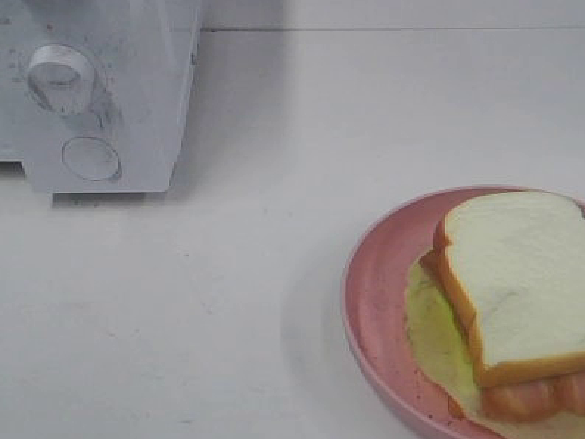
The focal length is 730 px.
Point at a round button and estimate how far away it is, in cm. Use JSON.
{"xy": [90, 158], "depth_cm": 48.3}
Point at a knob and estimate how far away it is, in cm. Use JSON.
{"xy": [61, 71], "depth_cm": 41.8}
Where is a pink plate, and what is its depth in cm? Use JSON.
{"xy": [375, 276], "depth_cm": 46.8}
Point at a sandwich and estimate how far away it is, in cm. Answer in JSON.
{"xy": [532, 324], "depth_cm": 39.7}
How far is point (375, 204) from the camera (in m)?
0.534
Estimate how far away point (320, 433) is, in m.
0.409
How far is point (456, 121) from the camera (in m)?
0.601
